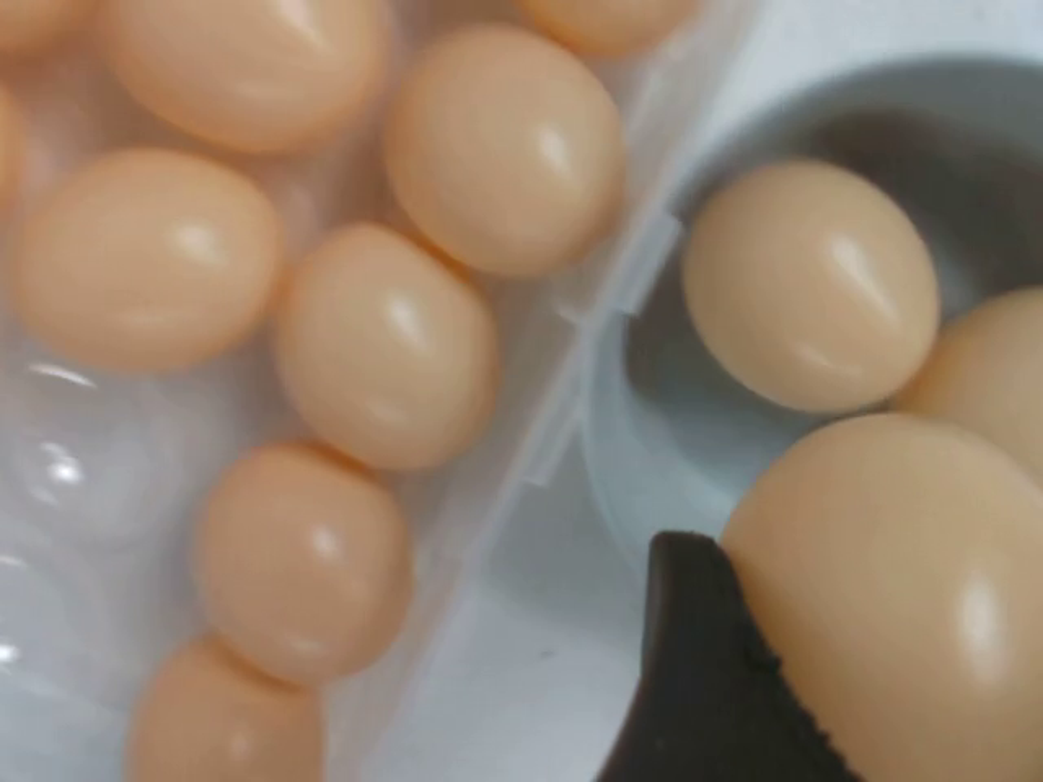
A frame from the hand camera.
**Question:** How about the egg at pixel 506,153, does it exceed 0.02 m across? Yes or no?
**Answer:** yes

